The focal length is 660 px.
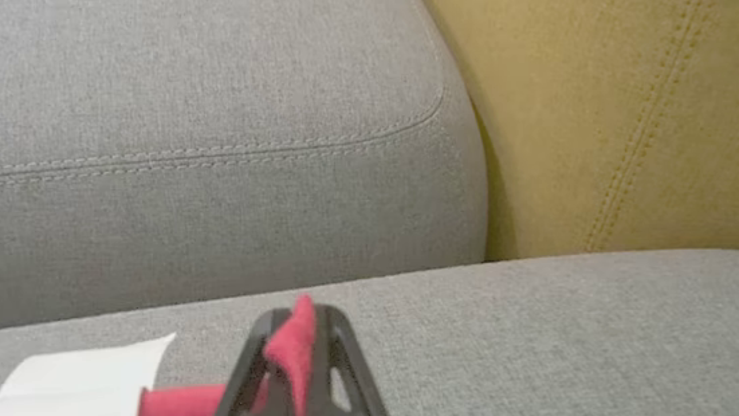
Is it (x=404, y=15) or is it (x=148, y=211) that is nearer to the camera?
(x=148, y=211)

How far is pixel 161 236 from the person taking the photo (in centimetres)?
36.0

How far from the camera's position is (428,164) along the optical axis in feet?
1.326

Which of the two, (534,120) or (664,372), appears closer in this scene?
(664,372)

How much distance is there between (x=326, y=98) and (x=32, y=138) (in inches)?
6.47

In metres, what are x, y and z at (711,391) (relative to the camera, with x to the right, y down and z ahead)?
(0.111, 0.060, 0.223)

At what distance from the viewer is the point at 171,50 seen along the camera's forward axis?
392 millimetres

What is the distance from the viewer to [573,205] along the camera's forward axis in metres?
0.399

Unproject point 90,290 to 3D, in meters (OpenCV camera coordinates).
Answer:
(-0.158, 0.047, 0.359)

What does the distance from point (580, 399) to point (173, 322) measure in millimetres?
146

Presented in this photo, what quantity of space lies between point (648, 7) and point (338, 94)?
6.32 inches

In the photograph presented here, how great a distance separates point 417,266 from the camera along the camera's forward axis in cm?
41.5

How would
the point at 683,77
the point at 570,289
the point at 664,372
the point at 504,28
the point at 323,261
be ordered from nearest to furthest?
the point at 664,372
the point at 570,289
the point at 683,77
the point at 323,261
the point at 504,28

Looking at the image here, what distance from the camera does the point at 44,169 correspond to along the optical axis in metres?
0.345

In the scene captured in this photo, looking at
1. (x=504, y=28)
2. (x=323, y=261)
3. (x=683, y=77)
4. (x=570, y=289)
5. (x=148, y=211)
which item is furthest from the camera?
(x=504, y=28)

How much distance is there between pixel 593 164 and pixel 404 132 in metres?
0.104

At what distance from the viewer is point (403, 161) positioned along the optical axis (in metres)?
0.395

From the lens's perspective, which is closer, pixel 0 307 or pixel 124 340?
pixel 124 340

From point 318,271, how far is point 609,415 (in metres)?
0.209

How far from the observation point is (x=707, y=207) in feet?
1.194

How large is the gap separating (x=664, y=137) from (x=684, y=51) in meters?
0.044

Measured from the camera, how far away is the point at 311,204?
37.7 centimetres

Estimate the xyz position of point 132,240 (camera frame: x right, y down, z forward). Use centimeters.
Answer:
(-13.2, 1.8, 35.7)
